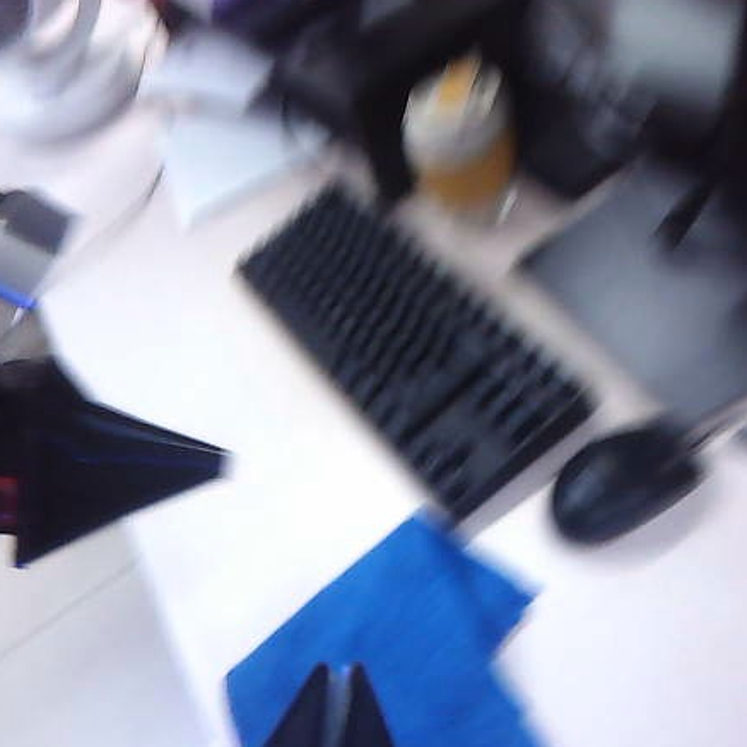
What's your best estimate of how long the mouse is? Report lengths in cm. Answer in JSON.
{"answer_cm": 10.2}

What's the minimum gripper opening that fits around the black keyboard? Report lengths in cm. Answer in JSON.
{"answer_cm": 12.7}

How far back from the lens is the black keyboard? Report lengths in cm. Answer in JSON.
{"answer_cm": 57.5}

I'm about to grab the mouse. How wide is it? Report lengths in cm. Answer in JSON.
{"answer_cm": 6.2}

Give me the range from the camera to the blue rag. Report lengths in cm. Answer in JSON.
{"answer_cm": 48.6}

